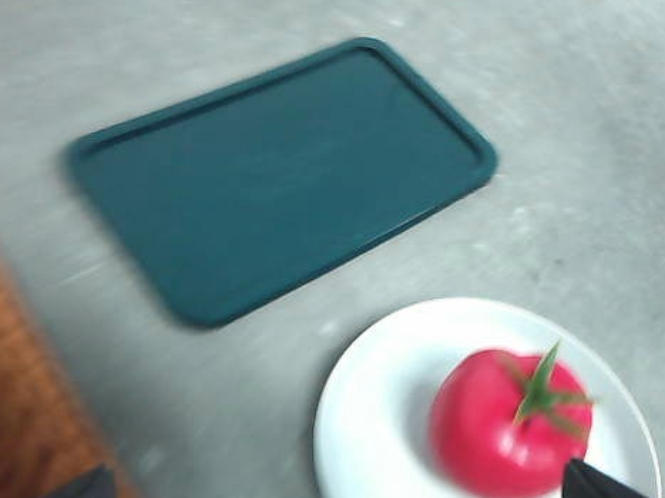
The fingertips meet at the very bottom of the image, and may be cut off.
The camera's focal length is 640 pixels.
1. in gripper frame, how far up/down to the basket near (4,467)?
Down by 4.0 in
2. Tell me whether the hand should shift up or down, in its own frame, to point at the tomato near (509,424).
Down
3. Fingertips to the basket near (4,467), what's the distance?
Around 9.9 in
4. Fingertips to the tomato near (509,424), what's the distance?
Around 7.6 in
